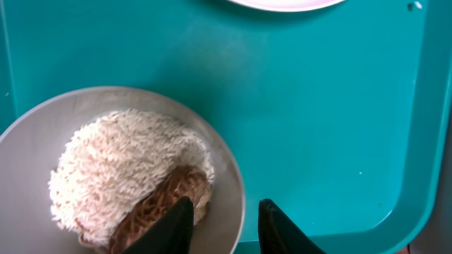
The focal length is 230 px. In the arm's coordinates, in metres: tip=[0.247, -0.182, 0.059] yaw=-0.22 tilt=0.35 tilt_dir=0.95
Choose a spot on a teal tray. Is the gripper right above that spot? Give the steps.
Teal tray: at (318, 85)
Where the gripper would land: (215, 174)
Offset right in the picture ≈ 0.076 m
Offset up in the picture ≈ 0.055 m
Picture right, in the arm's axes = (cos(yaw), sin(yaw)) = (cos(-0.22), sin(-0.22)) = (0.976, -0.218)
Picture up, in the arm's axes = (-sin(yaw), cos(yaw)) = (0.218, 0.976)
Move = offset right * picture right + offset up * picture up = 0.076 * (0.976, -0.218) + 0.055 * (0.218, 0.976) = (0.086, 0.037) m
Target = tip + move = (0.247, -0.182) + (0.086, 0.037) = (0.333, -0.145) m
Length of the move = sqrt(0.086^2 + 0.037^2) = 0.094 m
Lined up (within 0.02 m)? 0.094 >= 0.02, so no
